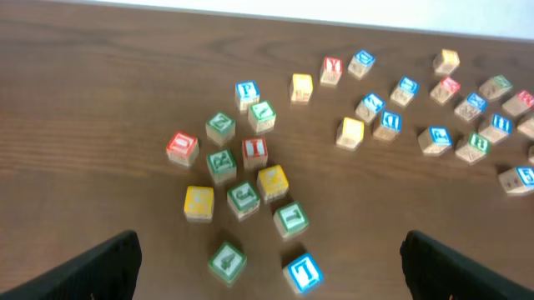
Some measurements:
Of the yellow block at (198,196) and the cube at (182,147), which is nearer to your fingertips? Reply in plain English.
The yellow block is nearest.

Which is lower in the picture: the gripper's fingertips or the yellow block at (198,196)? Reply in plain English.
The gripper's fingertips are lower in the picture.

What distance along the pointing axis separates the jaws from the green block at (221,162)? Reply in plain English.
The green block at (221,162): 23 centimeters.

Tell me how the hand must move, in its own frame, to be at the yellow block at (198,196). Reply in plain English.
It's 8 centimeters left, 11 centimeters down and 19 centimeters forward in the gripper's frame.

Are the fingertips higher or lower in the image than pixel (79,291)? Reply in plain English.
In the image, the fingertips appear higher than pixel (79,291).

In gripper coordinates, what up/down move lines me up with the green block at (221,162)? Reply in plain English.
The TCP, moving up or down in the tool frame to center on the green block at (221,162), needs to go 9 centimeters down.

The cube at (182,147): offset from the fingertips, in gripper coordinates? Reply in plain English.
Using the gripper's own axes, the move from the fingertips to the cube at (182,147) is 11 centimeters left, 7 centimeters down and 24 centimeters forward.

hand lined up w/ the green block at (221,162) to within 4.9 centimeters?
No.

